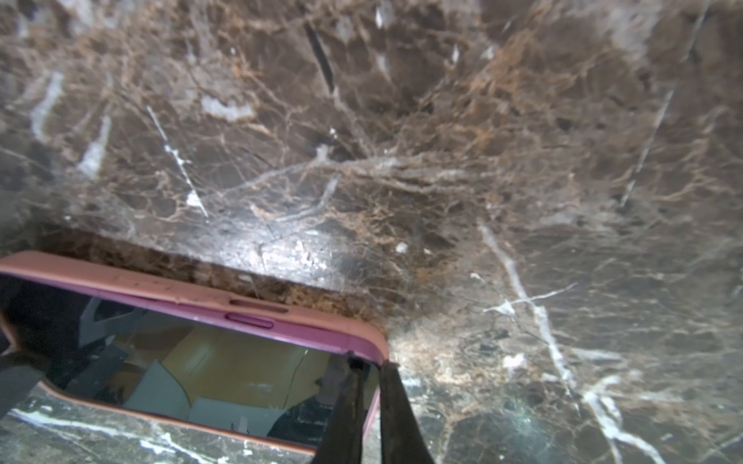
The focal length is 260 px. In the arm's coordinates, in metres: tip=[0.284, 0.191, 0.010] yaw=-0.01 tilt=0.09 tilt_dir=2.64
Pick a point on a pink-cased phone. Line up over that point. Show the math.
Pink-cased phone: at (308, 327)
Going straight down, the gripper lands at: (371, 342)
Gap right in the image ≈ -0.022 m
Gap up in the image ≈ 0.016 m
Image right, in the arm's axes = (cos(yaw), sin(yaw)) = (cos(-0.01), sin(-0.01)) = (1.000, -0.010)
Image up, in the arm's axes = (-sin(yaw), cos(yaw)) = (0.010, 1.000)
Move = gap right × image right + gap up × image up = -0.022 × (1.000, -0.010) + 0.016 × (0.010, 1.000) = (-0.022, 0.016) m
Target = tip + move = (0.284, 0.191) + (-0.022, 0.016) = (0.262, 0.207) m
Distance to move = √((-0.022)² + 0.016²) = 0.027 m
Lined up before the move (within 0.02 m)? 0.027 ≥ 0.02, so no
